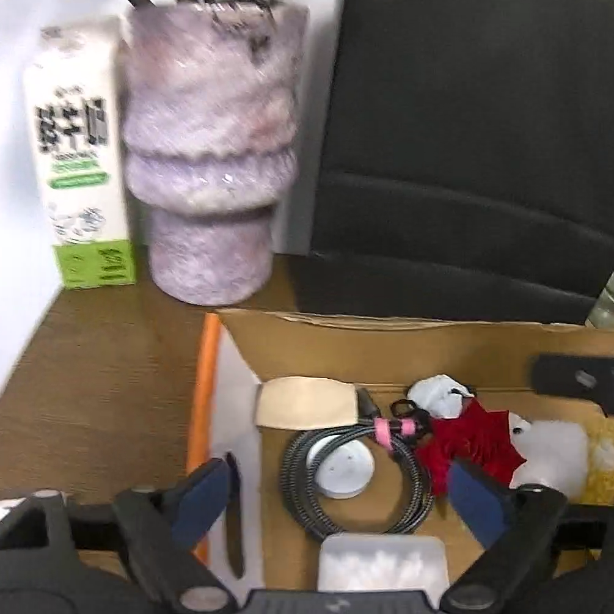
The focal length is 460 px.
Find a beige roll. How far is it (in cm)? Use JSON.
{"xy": [305, 404], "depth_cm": 28.7}
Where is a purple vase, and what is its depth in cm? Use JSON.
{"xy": [210, 146], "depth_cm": 25.9}
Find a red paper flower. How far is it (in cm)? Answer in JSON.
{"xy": [473, 440], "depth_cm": 24.2}
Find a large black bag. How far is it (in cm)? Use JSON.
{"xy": [497, 128], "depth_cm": 26.8}
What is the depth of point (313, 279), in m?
0.350
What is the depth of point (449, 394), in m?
0.299
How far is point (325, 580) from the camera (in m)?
0.190
